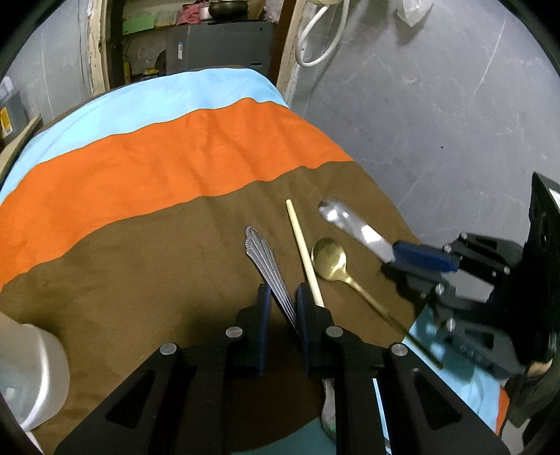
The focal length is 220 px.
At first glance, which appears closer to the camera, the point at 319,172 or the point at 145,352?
the point at 145,352

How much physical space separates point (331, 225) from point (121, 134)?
0.854 feet

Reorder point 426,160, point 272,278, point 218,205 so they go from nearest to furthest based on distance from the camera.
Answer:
point 272,278, point 218,205, point 426,160

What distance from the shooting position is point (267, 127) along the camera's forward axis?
0.227 metres

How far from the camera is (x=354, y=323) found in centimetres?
12.1

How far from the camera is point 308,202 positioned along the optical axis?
6.53 inches

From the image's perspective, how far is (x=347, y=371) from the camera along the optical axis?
5.7cm

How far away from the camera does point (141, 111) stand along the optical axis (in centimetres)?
20.8

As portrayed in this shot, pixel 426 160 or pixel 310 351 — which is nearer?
pixel 310 351

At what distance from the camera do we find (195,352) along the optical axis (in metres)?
0.069

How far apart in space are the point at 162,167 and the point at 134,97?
197mm

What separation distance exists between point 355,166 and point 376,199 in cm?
5.4

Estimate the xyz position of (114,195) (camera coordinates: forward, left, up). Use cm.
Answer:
(13.8, 14.0, 3.4)

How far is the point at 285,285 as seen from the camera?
12.6cm

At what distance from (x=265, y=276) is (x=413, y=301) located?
117mm

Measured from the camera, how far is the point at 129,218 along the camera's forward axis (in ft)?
0.425

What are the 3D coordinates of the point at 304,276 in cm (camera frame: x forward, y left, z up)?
(13.1, -1.4, -2.5)
